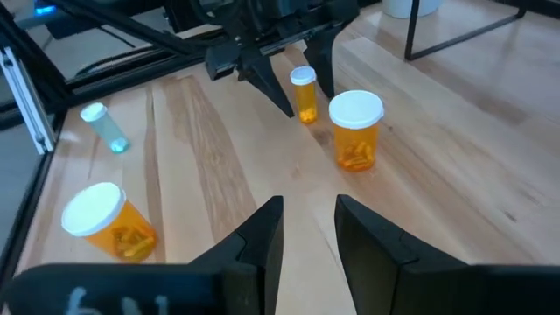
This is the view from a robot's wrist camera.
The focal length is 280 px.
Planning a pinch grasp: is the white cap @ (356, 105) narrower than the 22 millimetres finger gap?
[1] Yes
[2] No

2

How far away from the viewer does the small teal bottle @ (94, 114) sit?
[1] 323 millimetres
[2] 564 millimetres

1

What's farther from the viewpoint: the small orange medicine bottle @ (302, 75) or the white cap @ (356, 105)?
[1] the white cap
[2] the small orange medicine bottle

2

